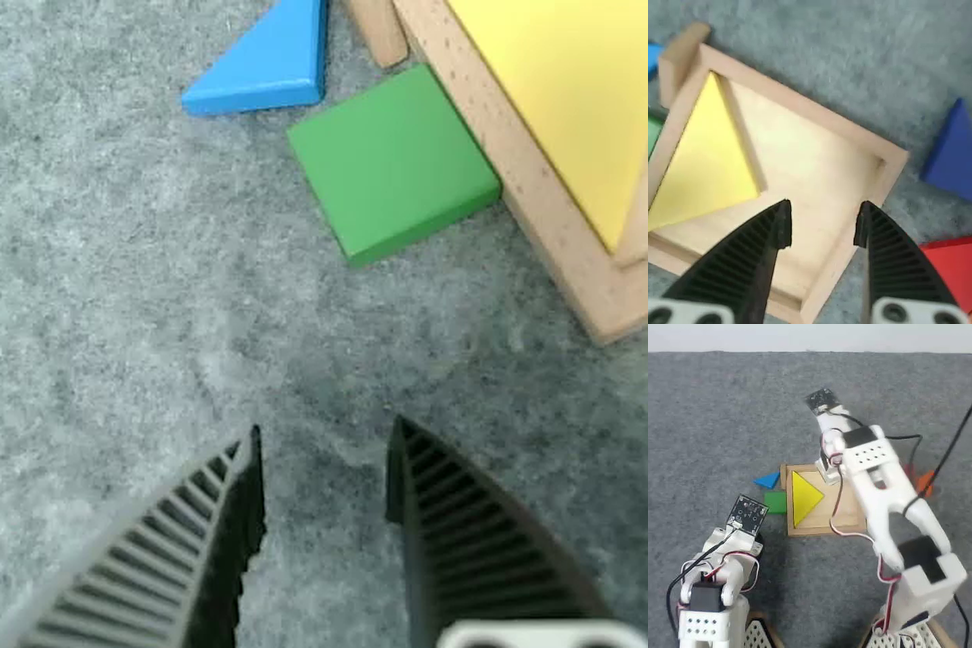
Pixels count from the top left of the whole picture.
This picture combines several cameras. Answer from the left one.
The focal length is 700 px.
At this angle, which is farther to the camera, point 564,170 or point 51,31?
point 51,31

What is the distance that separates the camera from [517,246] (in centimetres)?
14.6

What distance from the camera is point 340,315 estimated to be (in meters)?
0.15

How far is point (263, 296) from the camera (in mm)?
159

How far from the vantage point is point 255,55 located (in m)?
0.16

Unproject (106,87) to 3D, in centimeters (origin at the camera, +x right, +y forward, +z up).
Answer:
(-5.7, 18.4, 6.2)

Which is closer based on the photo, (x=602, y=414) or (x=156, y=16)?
(x=602, y=414)

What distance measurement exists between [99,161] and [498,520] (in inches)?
5.20

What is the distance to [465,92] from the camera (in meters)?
0.14

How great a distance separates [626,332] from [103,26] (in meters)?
0.15

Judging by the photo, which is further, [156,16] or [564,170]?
[156,16]

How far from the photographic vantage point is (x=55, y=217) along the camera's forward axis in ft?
0.56

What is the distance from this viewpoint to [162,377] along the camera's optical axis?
15.8 centimetres

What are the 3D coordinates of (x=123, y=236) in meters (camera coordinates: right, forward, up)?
(-0.047, 0.167, 0.021)

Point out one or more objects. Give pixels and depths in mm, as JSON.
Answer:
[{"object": "blue triangle", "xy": [266, 64], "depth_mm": 163}, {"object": "green square", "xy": [393, 163], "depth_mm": 151}]

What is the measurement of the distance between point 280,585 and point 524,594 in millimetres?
70

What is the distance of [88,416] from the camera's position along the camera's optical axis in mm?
159

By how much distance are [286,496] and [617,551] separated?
0.06 meters
